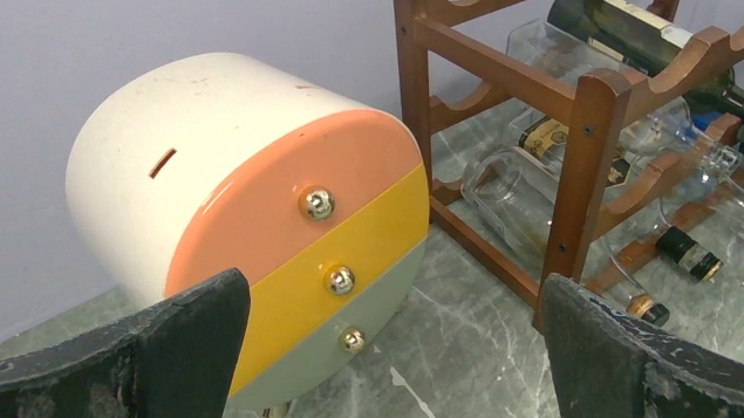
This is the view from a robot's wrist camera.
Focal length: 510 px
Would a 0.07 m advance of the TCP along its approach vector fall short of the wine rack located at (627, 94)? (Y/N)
Y
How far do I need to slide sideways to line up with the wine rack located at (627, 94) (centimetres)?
I'd say 13.1 cm right.
